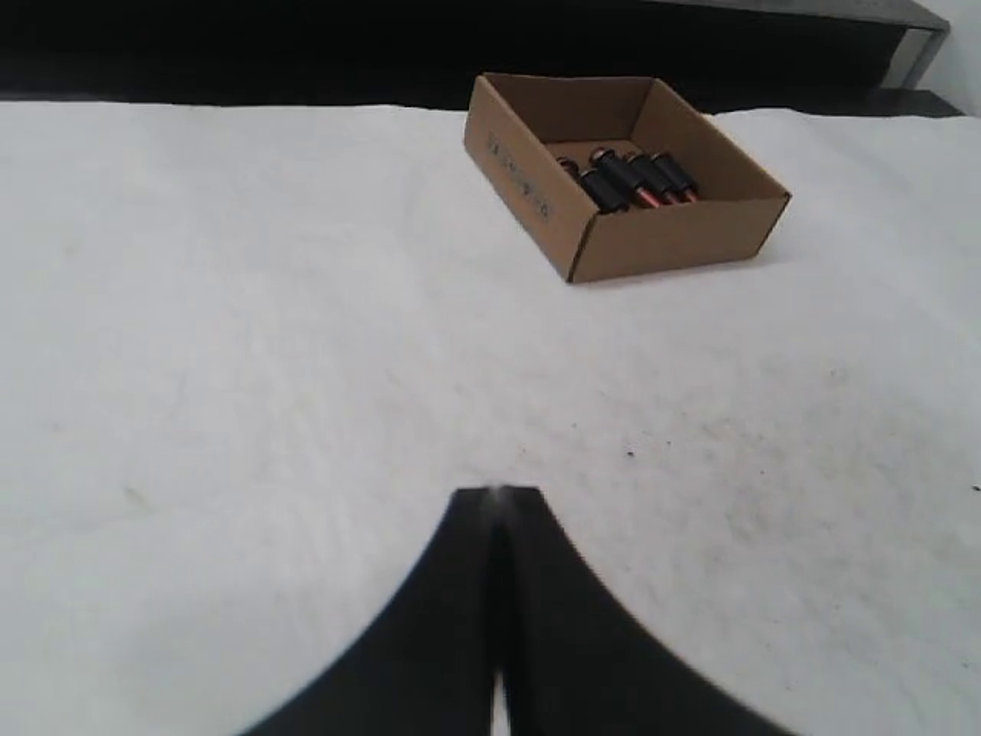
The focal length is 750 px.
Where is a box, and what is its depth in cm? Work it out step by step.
Location: (676, 236)
Opposite edges: (487, 177), (781, 184)
Size in pixels = sqrt((781 - 487)^2 + (184 - 177)^2) = 294 px
True size ≈ 18.1 cm
Depth = focal length * true size / size in pixels = 750 * 18.1 / 294 = 46.2 cm
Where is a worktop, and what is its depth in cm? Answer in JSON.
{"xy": [230, 382], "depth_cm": 31.4}
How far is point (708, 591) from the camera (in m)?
0.29
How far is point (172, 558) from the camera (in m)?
0.26
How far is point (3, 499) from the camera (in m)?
0.26
